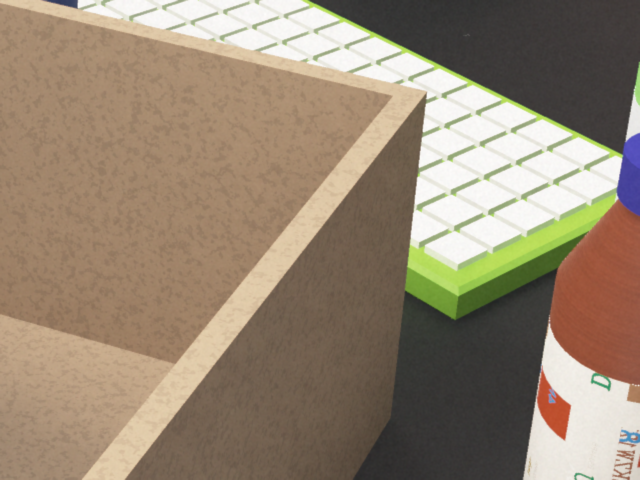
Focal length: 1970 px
Between pixel (269, 17) and pixel (301, 182), the one more in the foreground is pixel (301, 182).
In camera coordinates, pixel (634, 159) has a depth of 518 mm.
The Euclidean distance from pixel (29, 370) to pixel (591, 182) measures 237 mm.
In this photo, of pixel (426, 121) and pixel (297, 322), the one closer to the camera is pixel (297, 322).
